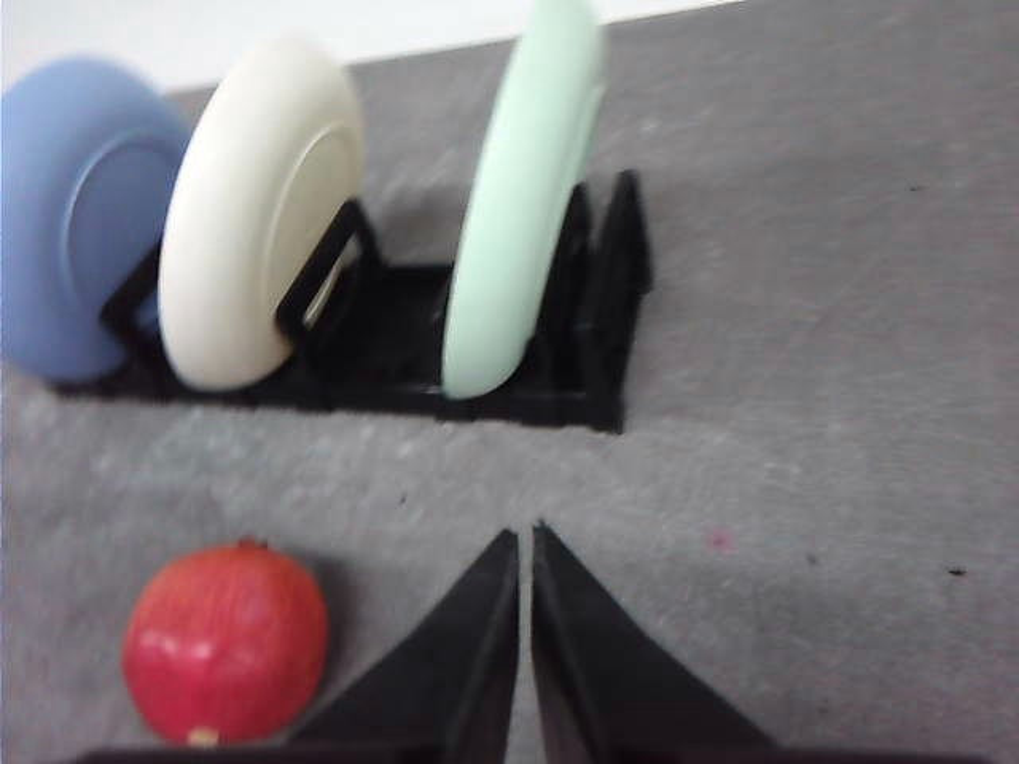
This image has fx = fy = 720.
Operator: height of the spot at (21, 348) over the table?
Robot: about 0.086 metres
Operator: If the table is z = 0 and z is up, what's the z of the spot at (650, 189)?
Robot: about 0.000 metres
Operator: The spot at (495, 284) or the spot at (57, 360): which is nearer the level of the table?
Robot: the spot at (57, 360)
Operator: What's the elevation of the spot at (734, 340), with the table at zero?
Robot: about 0.000 metres
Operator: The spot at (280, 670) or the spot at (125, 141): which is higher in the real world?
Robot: the spot at (125, 141)
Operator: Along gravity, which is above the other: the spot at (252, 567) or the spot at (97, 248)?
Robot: the spot at (97, 248)
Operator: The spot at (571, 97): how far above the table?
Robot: about 0.164 metres
